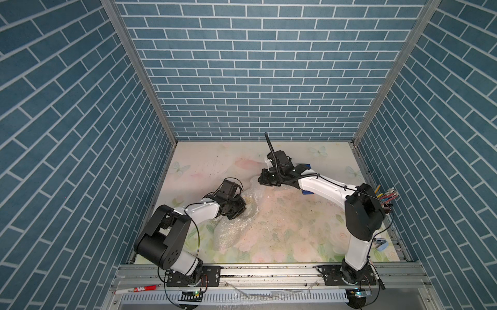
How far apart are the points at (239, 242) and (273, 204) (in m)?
0.245
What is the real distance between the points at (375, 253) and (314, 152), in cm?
59.6
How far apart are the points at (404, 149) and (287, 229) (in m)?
0.644
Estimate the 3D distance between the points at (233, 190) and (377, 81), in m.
0.899
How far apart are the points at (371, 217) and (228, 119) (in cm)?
87.8
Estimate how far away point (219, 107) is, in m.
1.076
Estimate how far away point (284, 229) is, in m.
0.875
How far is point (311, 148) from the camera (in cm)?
121.9
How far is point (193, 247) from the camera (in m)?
0.825
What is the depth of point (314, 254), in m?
0.810
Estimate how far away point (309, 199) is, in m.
0.971
